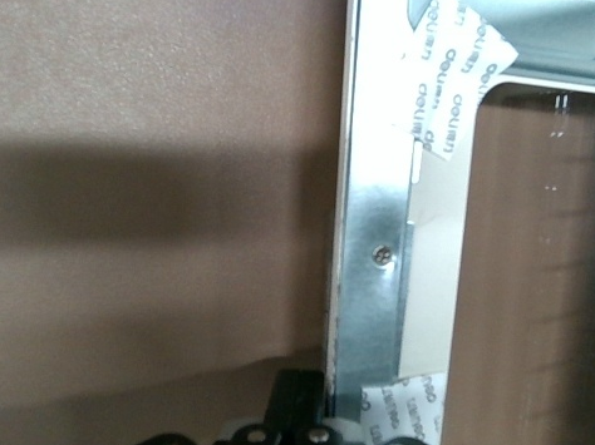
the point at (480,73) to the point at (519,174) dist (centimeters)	7.8
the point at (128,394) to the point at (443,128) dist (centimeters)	12.4
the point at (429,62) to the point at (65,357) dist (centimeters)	13.3
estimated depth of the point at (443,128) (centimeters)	12.6
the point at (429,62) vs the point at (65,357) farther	point at (65,357)
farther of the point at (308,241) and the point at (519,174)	point at (519,174)
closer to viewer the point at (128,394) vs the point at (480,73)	point at (480,73)
